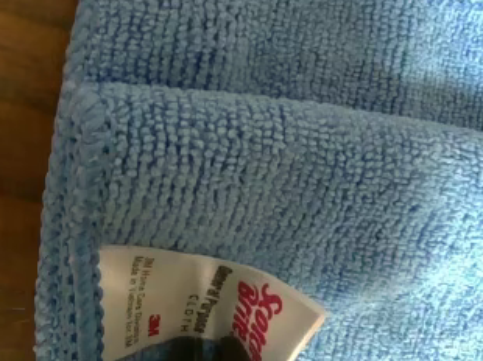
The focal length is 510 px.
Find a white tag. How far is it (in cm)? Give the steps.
Position in the image: (176, 294)
Opposite edges: (101, 301), (312, 335)
Apparent size = sqrt((312 - 101)^2 + (335 - 301)^2) = 214 px
Real size: about 3.8 cm
Distance from the camera = focal length * real size / apparent size = 510 * 3.8 / 214 = 9.1 cm
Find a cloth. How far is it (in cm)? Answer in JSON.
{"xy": [402, 136], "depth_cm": 8.8}
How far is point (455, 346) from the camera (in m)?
0.11
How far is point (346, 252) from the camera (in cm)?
9.0
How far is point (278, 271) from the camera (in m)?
0.09
